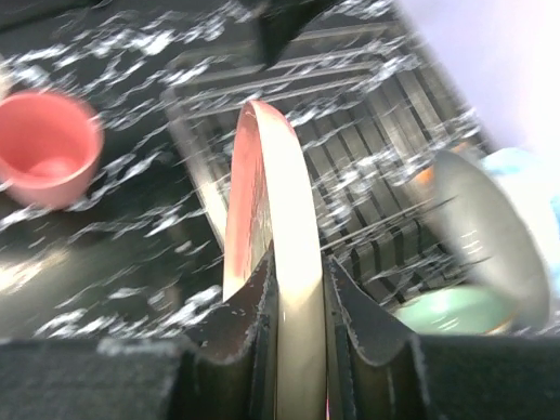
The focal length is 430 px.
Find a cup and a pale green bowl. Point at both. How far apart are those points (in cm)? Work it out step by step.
Cup: at (39, 143), depth ≈ 36.5 cm
Pale green bowl: at (460, 309), depth ≈ 45.7 cm
Gap across the image ≈ 43.2 cm
Depth gap = 45.7 - 36.5 = 9.2 cm
Total distance = √(gap across the image² + depth gap²) = √(43.2² + 9.2²) = 44.2 cm
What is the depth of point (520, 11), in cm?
56.2
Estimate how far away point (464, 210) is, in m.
0.48
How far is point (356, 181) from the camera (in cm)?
55.8
